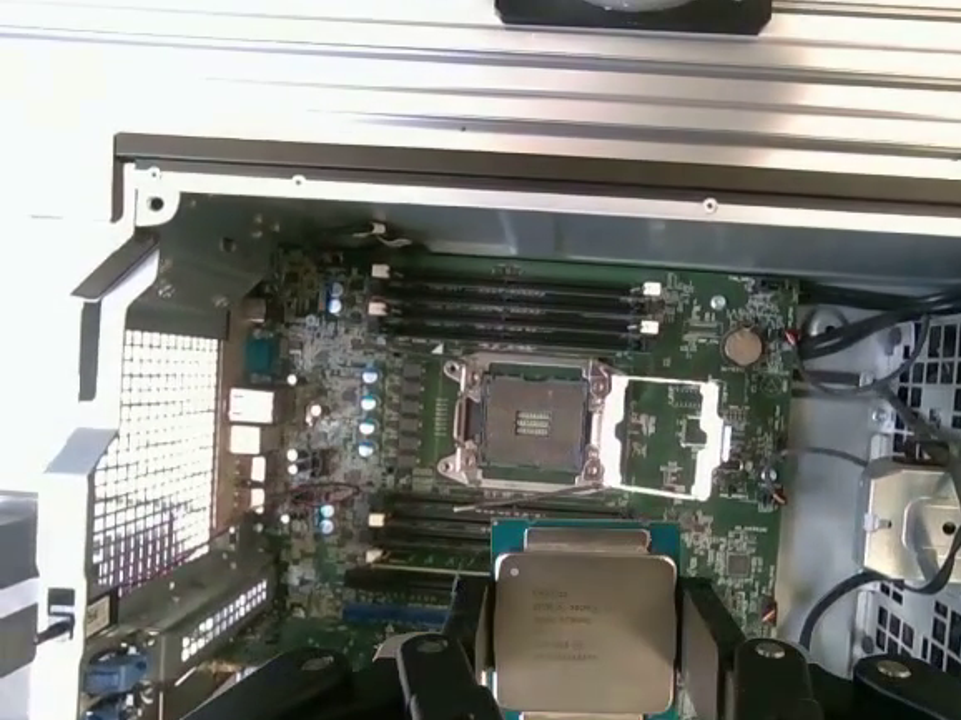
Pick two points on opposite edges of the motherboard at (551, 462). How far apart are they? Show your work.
Real span ≈ 28.2 cm
Endpoints: (278, 449), (775, 474)
Span in the image = √((775 − 278)² + (474 − 449)²) = 498 px
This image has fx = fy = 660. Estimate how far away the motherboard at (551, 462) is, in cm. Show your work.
Distance = focal length × real span ÷ span in the image = 660 × 28.2 ÷ 498 = 37.4 cm
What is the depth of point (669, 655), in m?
0.15
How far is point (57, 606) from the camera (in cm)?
22.9
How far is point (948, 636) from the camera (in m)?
0.31
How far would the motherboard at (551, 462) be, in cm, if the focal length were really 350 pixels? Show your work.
Distance = focal length × real span ÷ span in the image = 350 × 28.2 ÷ 498 = 19.8 cm
